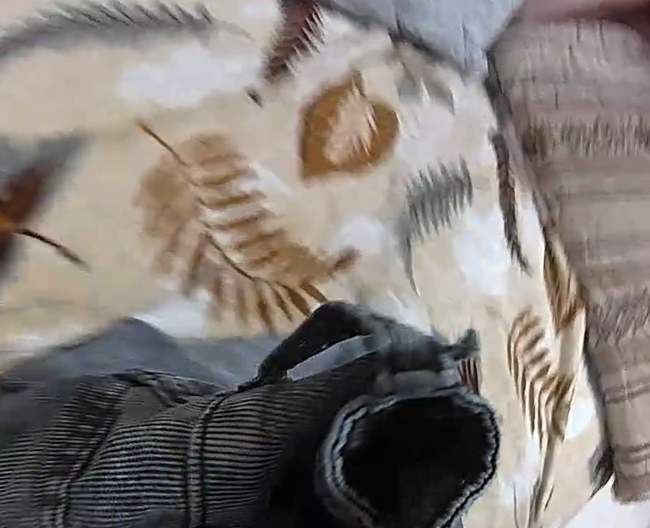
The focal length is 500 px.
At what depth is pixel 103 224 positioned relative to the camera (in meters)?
0.26

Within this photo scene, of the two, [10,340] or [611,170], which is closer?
[10,340]

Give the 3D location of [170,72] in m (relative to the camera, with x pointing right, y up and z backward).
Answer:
(-0.114, 0.147, -0.340)

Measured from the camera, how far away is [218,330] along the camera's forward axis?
0.28m

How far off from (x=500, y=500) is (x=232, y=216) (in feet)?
1.04

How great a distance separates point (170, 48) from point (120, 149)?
117 millimetres

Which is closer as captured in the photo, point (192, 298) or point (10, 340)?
point (10, 340)

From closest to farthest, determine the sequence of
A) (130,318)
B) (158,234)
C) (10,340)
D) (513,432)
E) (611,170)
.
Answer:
(10,340)
(130,318)
(158,234)
(513,432)
(611,170)

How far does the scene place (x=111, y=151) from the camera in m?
0.28

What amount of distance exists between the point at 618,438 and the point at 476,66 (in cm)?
55.1

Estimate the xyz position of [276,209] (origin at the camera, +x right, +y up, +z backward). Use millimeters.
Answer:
(-34, 39, -352)

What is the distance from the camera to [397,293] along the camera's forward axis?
1.199 feet

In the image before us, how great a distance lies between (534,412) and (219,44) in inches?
18.00

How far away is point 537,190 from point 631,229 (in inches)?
5.74

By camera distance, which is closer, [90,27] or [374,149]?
[90,27]

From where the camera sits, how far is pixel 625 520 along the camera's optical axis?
1435 mm

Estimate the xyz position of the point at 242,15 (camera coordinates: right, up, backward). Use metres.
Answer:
(-0.079, 0.239, -0.425)

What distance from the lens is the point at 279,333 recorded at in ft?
0.98

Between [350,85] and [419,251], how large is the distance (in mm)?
184

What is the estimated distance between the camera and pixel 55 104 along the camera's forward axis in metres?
0.27

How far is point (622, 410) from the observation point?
527 millimetres

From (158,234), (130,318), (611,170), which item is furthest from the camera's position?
(611,170)

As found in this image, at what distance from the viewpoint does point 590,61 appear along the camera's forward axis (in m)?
0.68
